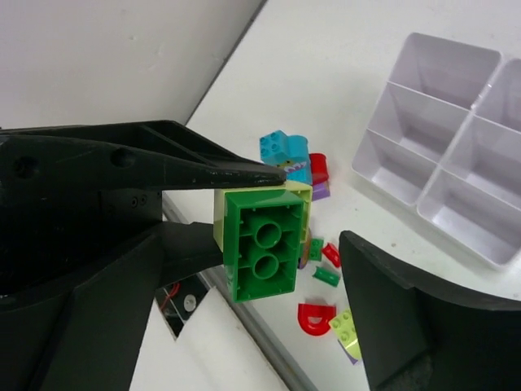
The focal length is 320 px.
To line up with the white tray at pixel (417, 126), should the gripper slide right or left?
right
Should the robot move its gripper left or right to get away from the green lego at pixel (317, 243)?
left
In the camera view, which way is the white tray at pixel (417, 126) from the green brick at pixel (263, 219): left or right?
right
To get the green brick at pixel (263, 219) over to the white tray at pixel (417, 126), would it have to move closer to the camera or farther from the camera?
farther
